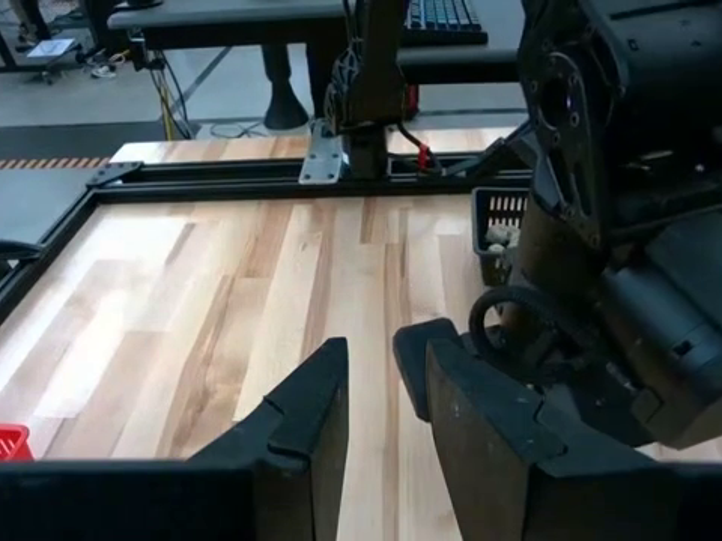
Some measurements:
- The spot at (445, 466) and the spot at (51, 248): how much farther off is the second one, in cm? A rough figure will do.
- Approximately 46 cm
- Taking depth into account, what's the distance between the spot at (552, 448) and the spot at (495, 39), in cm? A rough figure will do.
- Approximately 90 cm
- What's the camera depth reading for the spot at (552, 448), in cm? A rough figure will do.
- Approximately 6 cm
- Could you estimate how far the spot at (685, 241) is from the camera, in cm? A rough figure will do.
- Approximately 18 cm
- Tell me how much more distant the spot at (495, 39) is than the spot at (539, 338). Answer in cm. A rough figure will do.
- Approximately 58 cm
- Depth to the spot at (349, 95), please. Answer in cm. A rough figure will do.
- Approximately 51 cm
